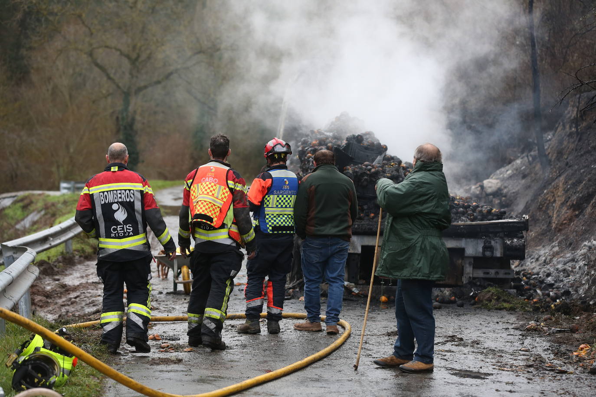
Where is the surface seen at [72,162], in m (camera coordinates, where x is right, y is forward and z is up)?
(-11.74, 66.56, 1.88)

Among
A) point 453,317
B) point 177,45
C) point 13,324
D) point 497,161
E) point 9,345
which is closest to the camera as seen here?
point 9,345

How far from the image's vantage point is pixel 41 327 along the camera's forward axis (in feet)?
23.4

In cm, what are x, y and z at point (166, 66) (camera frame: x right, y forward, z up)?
(-725, 7069, 729)

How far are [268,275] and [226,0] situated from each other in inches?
2206

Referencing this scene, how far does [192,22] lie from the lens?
7056cm

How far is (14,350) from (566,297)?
31.7 feet

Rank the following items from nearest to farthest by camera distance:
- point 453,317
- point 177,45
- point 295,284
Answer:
point 453,317 < point 295,284 < point 177,45

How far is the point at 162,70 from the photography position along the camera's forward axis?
235 ft

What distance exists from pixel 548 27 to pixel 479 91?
3803mm

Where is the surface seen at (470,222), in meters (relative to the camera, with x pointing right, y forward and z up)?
(2.36, 17.52, -0.34)

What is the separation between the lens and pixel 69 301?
18.3 meters

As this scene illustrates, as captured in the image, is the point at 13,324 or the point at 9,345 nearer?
the point at 9,345

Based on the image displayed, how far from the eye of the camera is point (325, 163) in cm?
1409

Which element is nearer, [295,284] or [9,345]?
[9,345]

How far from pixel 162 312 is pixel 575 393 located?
814cm

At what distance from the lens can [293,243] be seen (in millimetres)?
13594

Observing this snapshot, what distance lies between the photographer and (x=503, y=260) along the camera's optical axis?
18.3 metres

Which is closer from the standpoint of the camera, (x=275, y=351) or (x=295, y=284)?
(x=275, y=351)

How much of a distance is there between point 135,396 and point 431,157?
3.65 meters

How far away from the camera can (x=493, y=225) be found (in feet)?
57.4

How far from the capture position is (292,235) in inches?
536

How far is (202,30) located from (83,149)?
908 centimetres
